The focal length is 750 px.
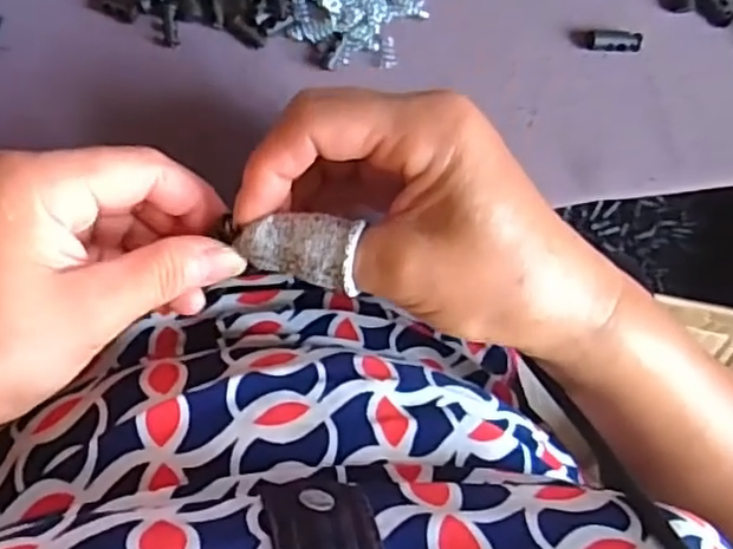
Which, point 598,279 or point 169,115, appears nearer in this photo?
point 598,279

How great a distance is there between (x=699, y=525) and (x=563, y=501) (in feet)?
0.135

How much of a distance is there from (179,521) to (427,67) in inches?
8.67

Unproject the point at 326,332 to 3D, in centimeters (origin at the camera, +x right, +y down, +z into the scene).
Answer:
(-1.8, 2.5, 32.6)

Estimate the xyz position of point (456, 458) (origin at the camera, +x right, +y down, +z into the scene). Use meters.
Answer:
(0.031, 0.065, 0.269)

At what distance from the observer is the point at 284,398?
0.850 feet

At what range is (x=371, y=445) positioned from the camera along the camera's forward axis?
256 millimetres

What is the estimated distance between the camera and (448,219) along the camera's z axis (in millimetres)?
236

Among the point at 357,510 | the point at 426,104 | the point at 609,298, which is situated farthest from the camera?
the point at 609,298

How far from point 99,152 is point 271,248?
0.064m

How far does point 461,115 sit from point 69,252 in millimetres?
130

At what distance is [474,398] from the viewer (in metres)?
0.297

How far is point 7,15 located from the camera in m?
0.288

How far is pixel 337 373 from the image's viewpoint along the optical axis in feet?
0.897

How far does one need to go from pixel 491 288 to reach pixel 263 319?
0.375 feet

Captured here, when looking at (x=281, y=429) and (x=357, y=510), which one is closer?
(x=357, y=510)

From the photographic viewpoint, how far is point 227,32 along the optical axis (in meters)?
0.312

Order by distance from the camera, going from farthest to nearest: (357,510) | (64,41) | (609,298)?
1. (64,41)
2. (609,298)
3. (357,510)

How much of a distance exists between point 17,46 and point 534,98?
0.748 feet

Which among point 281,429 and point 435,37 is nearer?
point 281,429

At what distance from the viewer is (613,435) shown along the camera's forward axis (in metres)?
0.296

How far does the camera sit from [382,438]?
0.849ft

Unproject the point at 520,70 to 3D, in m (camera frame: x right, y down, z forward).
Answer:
(0.071, -0.094, 0.347)
